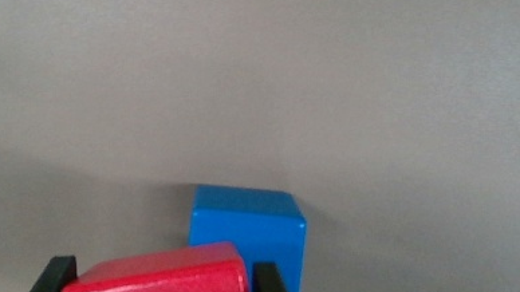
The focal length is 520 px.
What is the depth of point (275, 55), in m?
0.26
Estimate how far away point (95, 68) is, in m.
0.26
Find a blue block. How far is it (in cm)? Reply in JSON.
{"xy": [263, 221], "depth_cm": 22.0}
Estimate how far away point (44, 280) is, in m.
0.14
